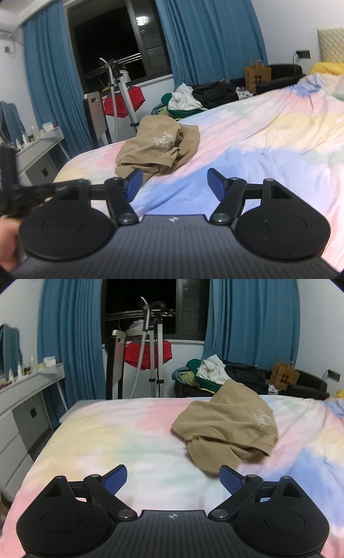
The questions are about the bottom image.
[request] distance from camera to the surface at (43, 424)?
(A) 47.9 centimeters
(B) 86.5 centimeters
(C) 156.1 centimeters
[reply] (C)
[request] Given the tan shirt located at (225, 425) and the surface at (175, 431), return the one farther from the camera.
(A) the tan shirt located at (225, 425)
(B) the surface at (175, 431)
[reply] (B)
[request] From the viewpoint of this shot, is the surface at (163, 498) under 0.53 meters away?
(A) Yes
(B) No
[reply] (A)
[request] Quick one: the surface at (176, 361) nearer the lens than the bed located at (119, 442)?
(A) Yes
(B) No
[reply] (B)
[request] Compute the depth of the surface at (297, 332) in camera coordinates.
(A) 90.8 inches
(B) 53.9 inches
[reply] (B)
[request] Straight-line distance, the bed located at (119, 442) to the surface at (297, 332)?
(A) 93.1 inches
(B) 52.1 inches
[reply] (A)
